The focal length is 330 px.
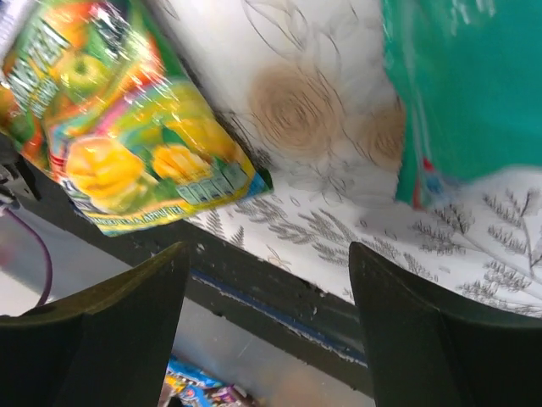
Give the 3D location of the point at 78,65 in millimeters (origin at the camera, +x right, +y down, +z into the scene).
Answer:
(-73, -53, 124)

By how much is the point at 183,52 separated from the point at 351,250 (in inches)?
4.37

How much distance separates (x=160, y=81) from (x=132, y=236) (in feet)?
0.650

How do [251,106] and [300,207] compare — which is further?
[300,207]

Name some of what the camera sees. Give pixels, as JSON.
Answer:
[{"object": "teal bag", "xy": [465, 86]}]

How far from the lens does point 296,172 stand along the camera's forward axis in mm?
153

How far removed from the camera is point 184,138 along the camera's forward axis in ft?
0.435

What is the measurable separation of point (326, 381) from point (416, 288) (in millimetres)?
253

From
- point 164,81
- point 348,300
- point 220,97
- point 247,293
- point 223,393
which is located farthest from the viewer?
point 223,393

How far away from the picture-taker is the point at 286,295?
0.235 meters

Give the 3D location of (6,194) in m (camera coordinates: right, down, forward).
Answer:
(-0.297, -0.014, 0.369)

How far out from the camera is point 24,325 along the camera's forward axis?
0.175 ft

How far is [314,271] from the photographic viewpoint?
19.8 cm

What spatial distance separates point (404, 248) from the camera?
0.153 m

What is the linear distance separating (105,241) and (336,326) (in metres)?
0.233

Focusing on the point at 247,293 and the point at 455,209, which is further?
the point at 247,293

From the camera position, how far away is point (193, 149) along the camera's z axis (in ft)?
0.442

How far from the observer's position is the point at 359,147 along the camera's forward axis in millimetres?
130
